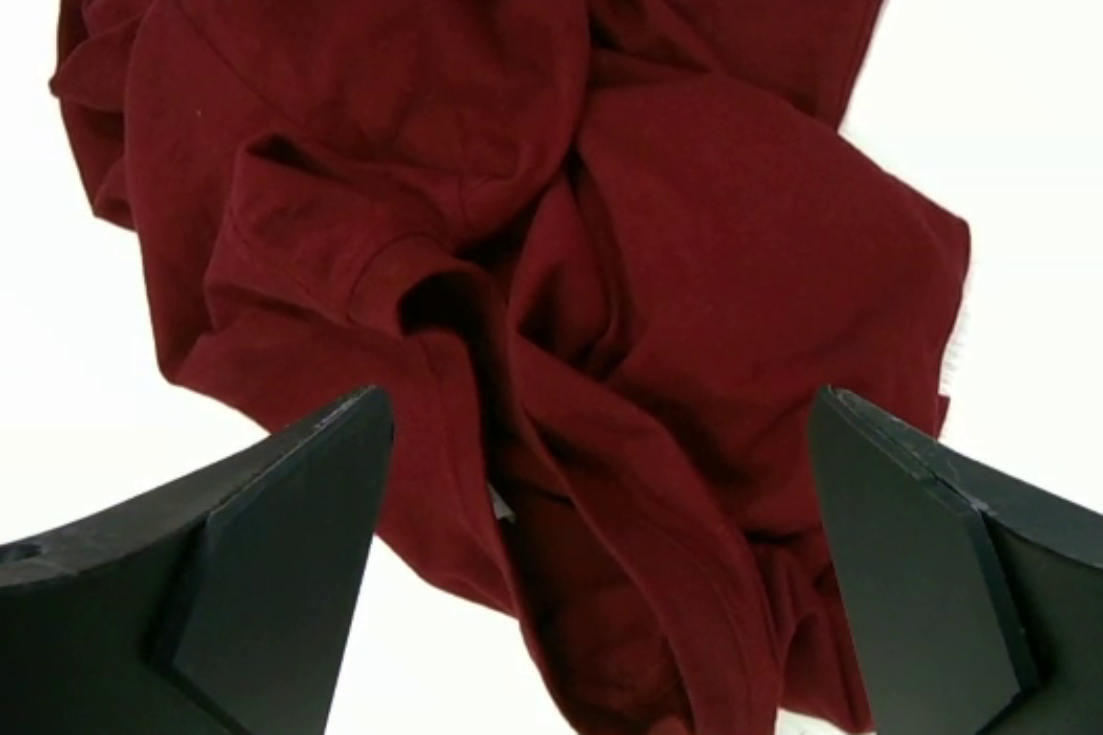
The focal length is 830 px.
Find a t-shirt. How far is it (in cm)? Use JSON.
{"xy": [459, 147], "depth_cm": 28.9}
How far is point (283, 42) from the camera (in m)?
0.283
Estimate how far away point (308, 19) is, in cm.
28.4
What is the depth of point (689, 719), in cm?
24.2
